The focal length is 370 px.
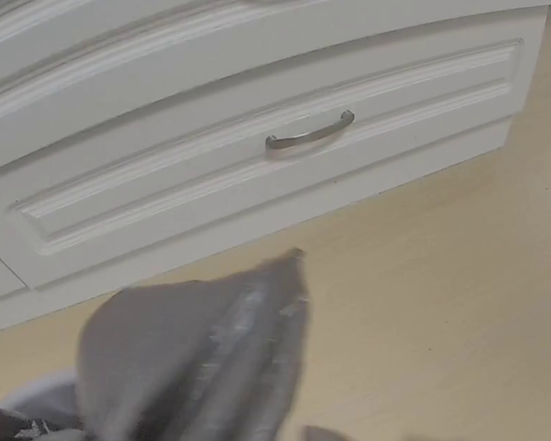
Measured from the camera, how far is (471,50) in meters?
0.440

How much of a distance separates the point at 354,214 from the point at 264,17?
1.075 feet

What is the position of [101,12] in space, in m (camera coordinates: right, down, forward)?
(-0.128, -0.167, 0.247)

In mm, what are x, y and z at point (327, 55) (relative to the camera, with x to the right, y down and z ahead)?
(57, -166, 367)

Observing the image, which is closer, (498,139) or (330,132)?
(330,132)

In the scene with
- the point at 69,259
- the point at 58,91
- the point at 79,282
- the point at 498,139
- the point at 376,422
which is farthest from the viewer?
the point at 498,139

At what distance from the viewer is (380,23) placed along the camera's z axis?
0.357 m

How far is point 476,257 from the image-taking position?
0.494 metres

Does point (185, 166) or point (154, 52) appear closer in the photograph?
point (154, 52)

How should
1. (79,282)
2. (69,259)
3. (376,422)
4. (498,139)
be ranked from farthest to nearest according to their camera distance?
(498,139) > (79,282) > (69,259) > (376,422)

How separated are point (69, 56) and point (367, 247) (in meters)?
0.428

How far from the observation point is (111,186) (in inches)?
14.46

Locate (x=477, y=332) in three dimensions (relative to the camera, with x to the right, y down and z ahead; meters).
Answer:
(0.248, 0.128, 0.422)

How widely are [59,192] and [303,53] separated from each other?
28.8 centimetres

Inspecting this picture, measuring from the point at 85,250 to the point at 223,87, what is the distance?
0.256 m

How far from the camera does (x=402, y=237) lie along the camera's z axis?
526mm

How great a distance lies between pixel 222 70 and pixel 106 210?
0.657ft

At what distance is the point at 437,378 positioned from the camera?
1.277ft

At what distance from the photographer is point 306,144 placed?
0.441 metres

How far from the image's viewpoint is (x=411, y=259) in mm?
500

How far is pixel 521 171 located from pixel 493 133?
82 mm

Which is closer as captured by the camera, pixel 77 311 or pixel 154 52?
pixel 154 52

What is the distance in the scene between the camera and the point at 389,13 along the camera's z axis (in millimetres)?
353
